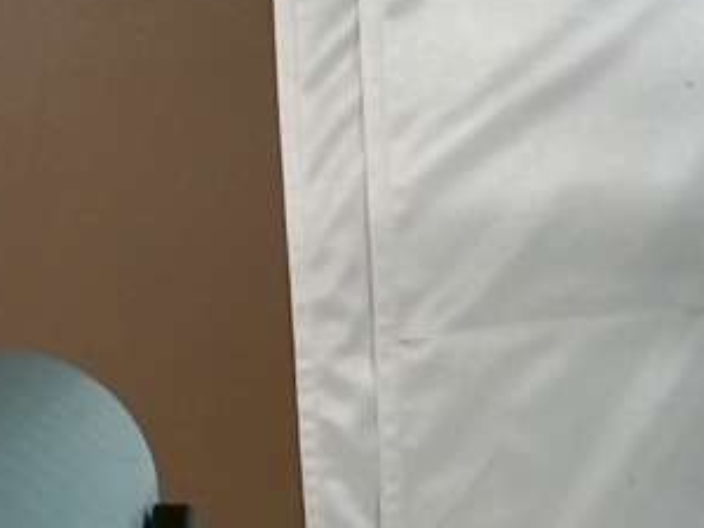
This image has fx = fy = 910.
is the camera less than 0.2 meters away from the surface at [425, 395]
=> No
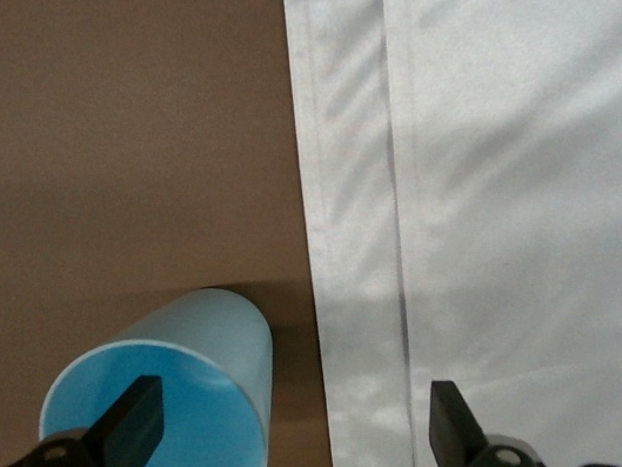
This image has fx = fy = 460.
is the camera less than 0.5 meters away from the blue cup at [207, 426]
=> Yes
